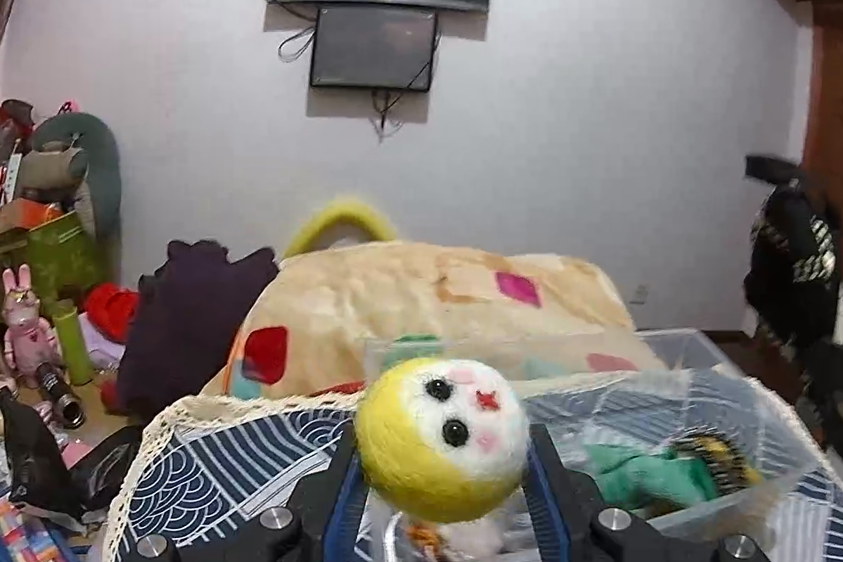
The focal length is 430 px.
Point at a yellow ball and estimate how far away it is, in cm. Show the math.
Location: (441, 427)
Opposite edges: (357, 441), (528, 441)
Size in pixels = 528 - 357 = 171 px
Actual size ≈ 4.2 cm
Distance from the camera = focal length × actual size / size in pixels = 430 × 4.2 / 171 = 10.6 cm
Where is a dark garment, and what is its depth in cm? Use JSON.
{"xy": [195, 303], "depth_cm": 61.8}
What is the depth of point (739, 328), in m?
2.098
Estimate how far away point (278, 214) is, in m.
1.426
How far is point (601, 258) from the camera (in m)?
1.730
